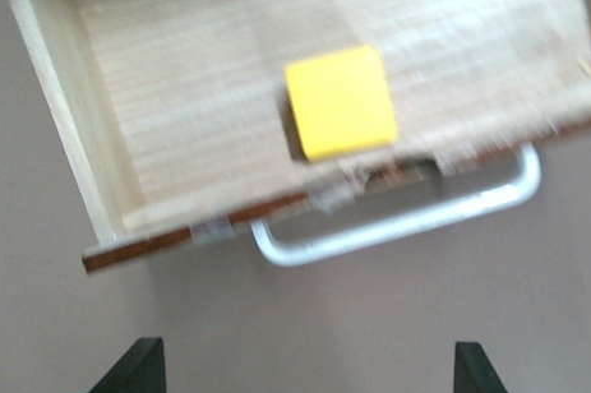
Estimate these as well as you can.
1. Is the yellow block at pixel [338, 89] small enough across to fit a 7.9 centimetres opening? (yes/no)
yes
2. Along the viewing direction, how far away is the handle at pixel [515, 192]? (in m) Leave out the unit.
0.287
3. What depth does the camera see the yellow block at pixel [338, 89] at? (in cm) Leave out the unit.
26.0
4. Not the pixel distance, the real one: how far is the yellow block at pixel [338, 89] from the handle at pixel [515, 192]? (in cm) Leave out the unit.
11.9
